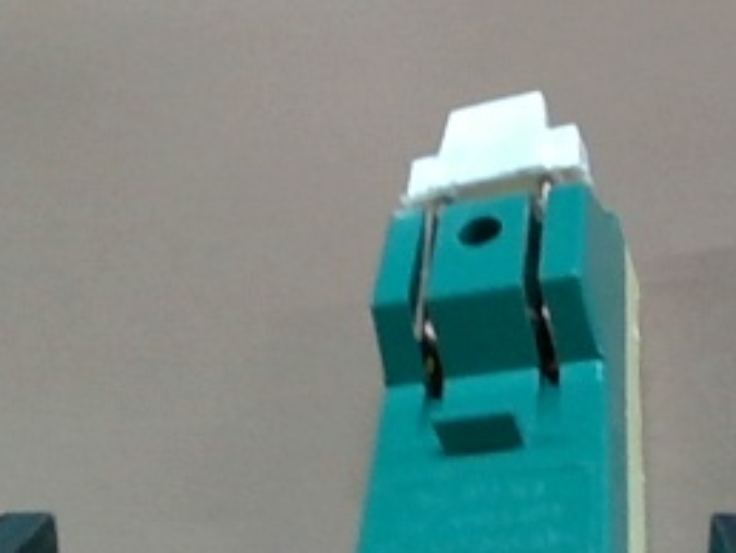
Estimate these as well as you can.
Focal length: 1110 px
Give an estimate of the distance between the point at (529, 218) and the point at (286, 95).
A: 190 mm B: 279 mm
A: 190 mm
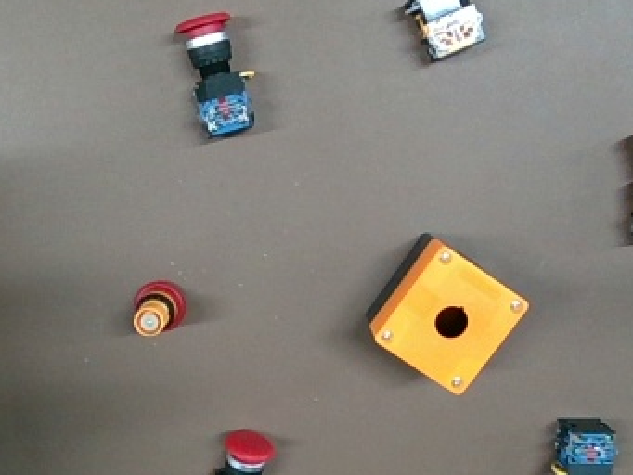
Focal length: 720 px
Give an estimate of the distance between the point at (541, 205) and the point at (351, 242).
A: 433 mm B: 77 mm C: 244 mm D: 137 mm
D: 137 mm
